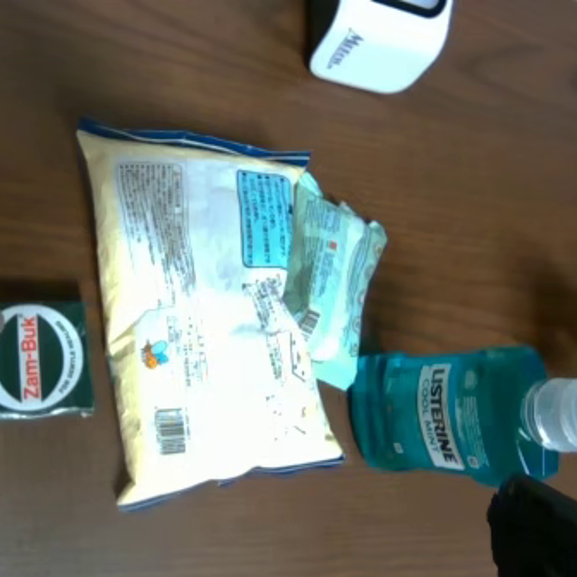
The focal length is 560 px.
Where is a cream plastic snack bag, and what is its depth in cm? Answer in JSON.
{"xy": [212, 375], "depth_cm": 30.7}
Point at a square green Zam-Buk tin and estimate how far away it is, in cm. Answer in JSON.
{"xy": [30, 335], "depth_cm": 29.3}
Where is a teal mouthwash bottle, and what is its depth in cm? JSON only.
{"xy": [467, 414], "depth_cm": 28.5}
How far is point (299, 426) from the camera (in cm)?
31.0
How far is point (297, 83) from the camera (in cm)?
41.1
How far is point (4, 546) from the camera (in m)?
0.295
